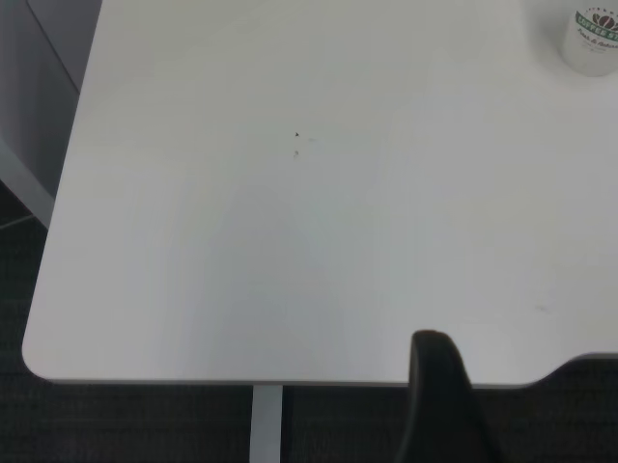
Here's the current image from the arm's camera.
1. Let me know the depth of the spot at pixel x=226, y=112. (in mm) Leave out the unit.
591
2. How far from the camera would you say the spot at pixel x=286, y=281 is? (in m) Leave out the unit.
0.511
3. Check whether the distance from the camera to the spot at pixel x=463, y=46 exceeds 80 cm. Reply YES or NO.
NO
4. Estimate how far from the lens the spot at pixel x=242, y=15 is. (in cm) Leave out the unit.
64.6
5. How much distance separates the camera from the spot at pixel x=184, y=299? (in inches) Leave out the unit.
20.0
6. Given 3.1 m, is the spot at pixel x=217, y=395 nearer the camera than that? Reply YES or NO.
YES
